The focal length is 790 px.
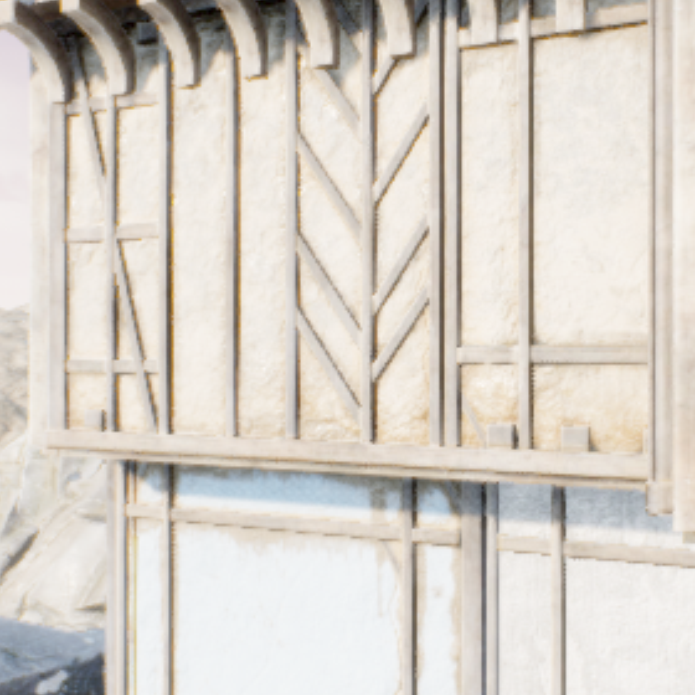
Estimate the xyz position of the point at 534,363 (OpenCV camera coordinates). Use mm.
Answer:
(1048, 89, 4269)

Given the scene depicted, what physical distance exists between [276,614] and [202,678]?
85 centimetres

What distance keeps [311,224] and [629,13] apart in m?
2.20

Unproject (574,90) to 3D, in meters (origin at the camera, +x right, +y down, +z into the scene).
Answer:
(1.25, -1.41, 4.20)

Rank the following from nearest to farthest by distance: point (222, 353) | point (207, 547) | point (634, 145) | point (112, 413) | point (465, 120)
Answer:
point (634, 145) < point (465, 120) < point (222, 353) < point (112, 413) < point (207, 547)

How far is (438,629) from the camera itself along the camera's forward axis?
5.21 metres

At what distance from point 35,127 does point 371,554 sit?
389 cm

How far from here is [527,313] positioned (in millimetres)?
4284

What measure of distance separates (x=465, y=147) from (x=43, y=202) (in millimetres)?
3252

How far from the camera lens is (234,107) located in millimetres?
5241

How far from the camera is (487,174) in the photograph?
14.6ft

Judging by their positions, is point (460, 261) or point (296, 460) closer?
point (460, 261)

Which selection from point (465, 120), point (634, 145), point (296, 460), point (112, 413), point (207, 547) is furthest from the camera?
point (207, 547)

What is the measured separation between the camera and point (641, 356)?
398 centimetres

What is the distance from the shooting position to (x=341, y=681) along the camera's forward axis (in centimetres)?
557

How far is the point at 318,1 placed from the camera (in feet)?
15.4

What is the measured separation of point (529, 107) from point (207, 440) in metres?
2.88

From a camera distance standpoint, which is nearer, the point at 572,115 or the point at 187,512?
the point at 572,115

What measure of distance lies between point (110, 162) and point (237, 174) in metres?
1.02

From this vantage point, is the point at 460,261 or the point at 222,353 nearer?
the point at 460,261

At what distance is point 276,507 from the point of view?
5.83m

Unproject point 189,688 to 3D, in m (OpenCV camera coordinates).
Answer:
(-1.12, 2.55, 6.19)

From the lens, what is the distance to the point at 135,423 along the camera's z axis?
5672mm
